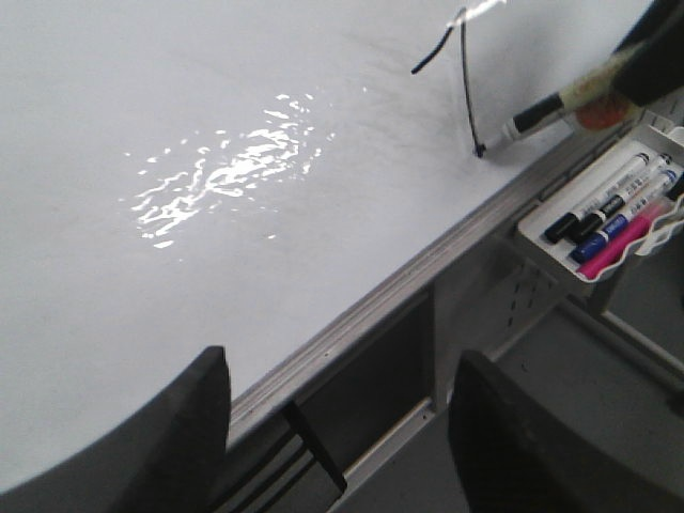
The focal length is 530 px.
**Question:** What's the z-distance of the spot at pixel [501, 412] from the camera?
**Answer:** 8.5 centimetres.

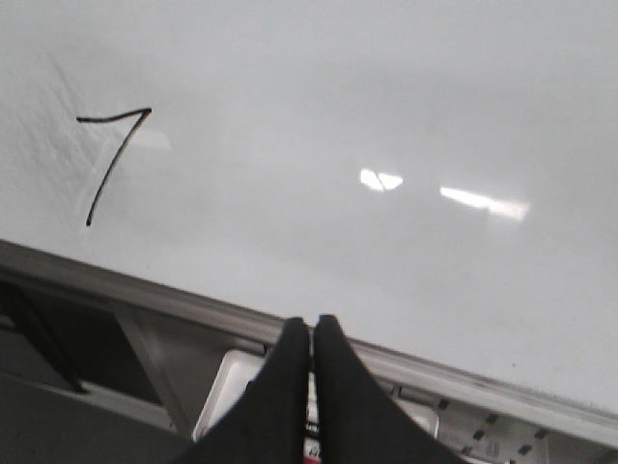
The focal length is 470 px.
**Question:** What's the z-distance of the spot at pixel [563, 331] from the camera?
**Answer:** 26.6 centimetres.

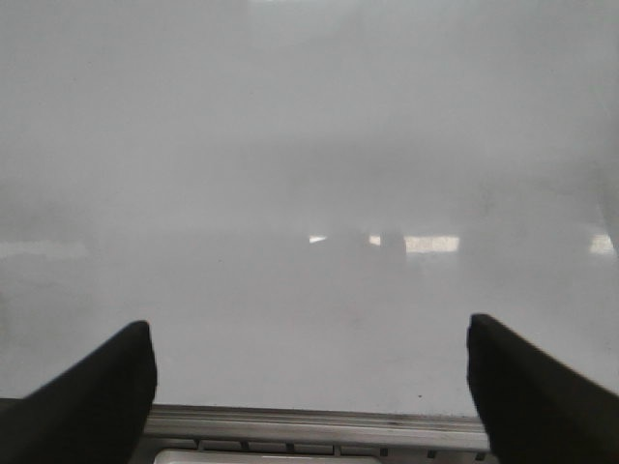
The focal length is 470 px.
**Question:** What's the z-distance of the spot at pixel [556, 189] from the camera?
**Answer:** 27.3 centimetres.

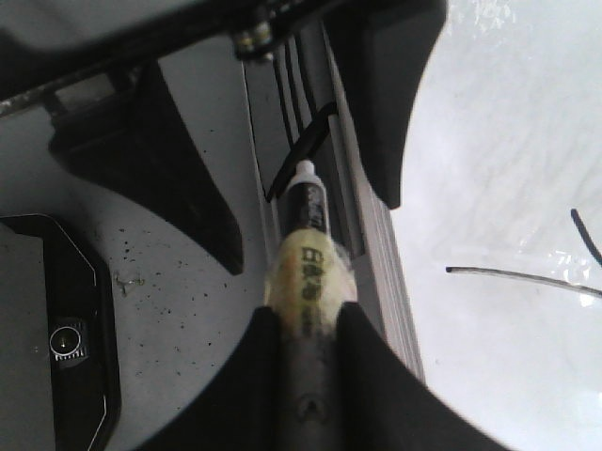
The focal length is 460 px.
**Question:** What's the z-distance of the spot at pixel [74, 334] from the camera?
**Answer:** 78.0 centimetres.

